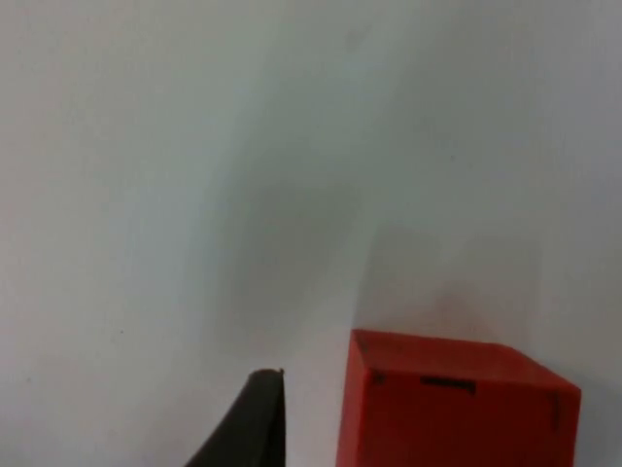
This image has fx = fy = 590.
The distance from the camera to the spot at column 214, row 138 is 18.9 centimeters.
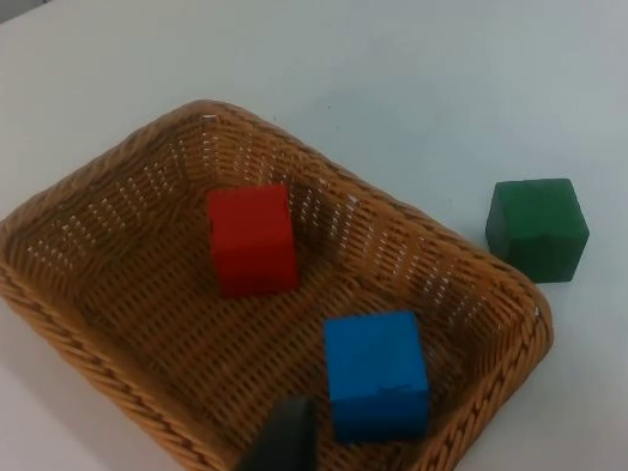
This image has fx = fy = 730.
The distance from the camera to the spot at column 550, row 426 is 41.5 centimeters.
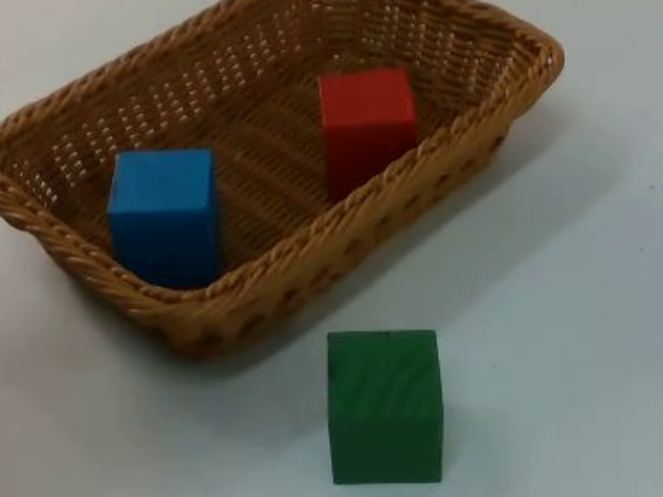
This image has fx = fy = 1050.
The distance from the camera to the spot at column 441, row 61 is 65.3 centimeters.
